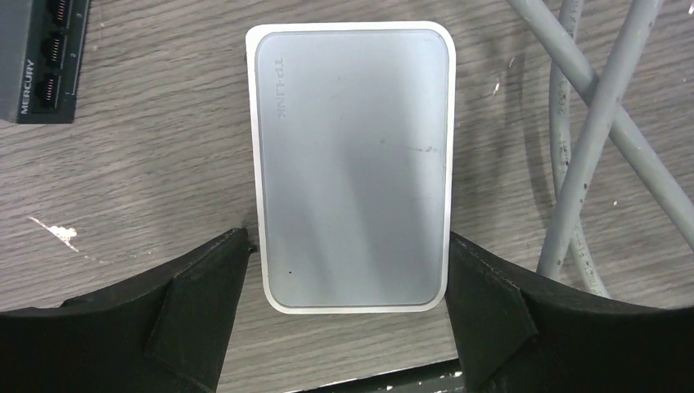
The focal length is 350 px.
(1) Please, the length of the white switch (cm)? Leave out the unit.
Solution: 10.0
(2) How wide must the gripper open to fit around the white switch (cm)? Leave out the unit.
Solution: 6.7
